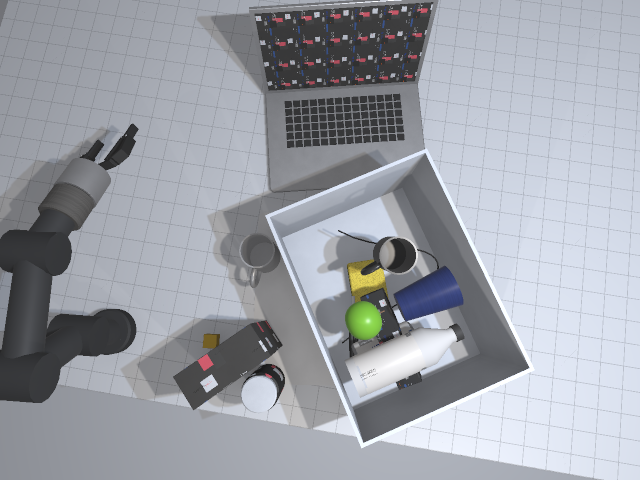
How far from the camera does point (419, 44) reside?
881 mm

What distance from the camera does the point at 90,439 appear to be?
1517 mm

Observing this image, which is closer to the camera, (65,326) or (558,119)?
(65,326)

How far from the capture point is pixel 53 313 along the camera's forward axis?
0.920m

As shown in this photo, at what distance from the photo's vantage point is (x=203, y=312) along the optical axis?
918mm

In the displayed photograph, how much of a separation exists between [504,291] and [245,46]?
808 millimetres

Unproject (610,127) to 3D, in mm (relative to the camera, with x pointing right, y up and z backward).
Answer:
(658, 255, -975)

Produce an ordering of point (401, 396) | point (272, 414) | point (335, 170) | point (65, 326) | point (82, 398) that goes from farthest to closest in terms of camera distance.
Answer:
point (82, 398)
point (335, 170)
point (272, 414)
point (401, 396)
point (65, 326)

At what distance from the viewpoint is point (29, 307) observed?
645 millimetres

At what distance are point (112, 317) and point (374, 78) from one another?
758 mm

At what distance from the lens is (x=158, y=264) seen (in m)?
0.934

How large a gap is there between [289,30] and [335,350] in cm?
64.6

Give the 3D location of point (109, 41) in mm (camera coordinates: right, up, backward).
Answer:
(-498, 470, -1018)

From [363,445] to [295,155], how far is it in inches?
23.50

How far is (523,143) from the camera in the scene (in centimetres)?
97.1

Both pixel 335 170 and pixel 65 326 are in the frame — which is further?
pixel 335 170

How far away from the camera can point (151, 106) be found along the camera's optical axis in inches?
39.04

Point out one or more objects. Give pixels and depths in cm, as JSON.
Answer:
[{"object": "box", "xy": [227, 363], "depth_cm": 69.8}, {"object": "jar", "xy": [262, 388], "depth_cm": 75.0}]
